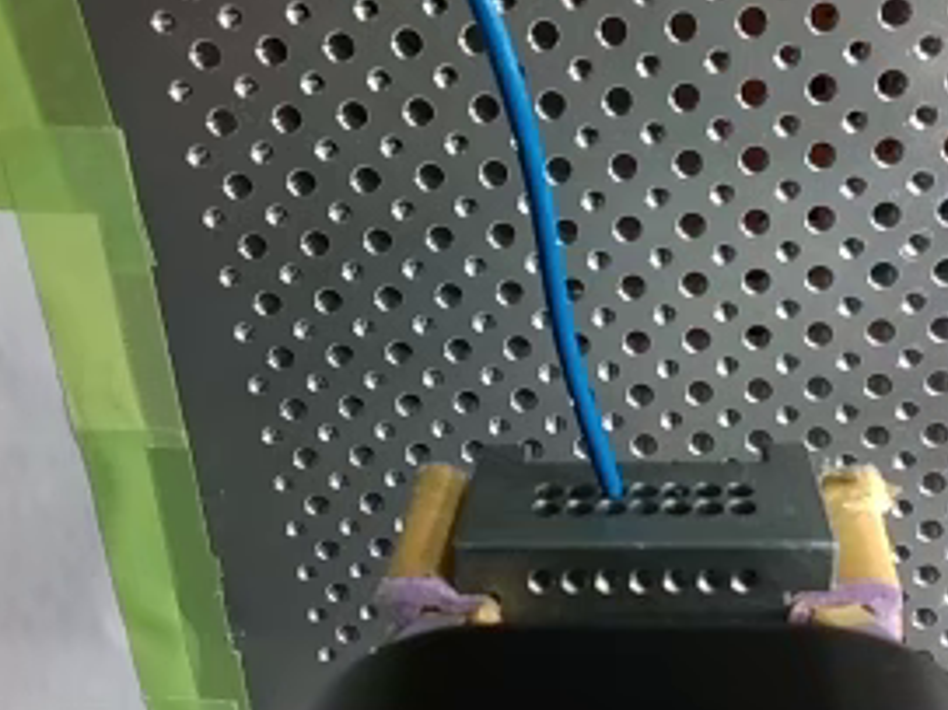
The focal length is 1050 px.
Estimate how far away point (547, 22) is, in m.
0.302
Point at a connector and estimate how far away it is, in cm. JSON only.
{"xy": [641, 519], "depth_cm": 11.9}
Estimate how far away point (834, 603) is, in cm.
11.5
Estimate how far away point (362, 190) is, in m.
0.327
